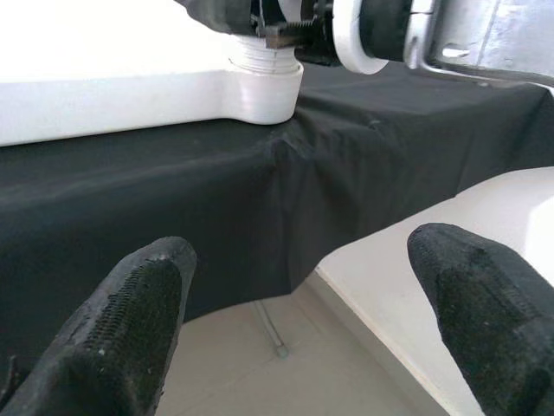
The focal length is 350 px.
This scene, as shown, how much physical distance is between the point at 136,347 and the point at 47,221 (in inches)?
6.40

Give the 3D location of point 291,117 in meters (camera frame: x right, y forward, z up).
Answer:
(0.009, 0.311, 0.078)

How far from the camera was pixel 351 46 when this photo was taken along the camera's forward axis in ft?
0.601

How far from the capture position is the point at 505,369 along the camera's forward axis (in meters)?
0.062

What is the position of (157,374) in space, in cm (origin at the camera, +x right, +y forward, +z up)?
(-2.5, 7.2, -3.4)

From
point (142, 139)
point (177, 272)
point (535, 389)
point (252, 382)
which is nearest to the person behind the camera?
point (535, 389)

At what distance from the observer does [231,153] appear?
0.810 ft

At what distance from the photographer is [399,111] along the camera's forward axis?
12.57 inches

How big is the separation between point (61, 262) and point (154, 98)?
128 mm

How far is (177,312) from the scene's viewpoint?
8.5 cm

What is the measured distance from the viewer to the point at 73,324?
0.206 feet

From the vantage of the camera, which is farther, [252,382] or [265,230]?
[252,382]

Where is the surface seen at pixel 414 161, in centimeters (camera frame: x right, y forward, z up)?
(12.3, 32.5, 4.1)

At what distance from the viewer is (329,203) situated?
0.289m

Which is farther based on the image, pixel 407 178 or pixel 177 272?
pixel 407 178

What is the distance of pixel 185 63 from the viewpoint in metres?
0.269

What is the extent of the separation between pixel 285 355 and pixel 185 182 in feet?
2.633

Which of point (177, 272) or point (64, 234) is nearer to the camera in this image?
point (177, 272)

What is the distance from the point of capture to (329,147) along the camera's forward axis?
0.911 ft

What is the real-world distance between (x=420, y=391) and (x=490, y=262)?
85.5cm

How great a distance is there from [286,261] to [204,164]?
0.348ft

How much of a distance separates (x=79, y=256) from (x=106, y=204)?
0.035m

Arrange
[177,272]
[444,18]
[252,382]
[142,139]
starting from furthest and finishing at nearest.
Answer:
1. [252,382]
2. [142,139]
3. [444,18]
4. [177,272]
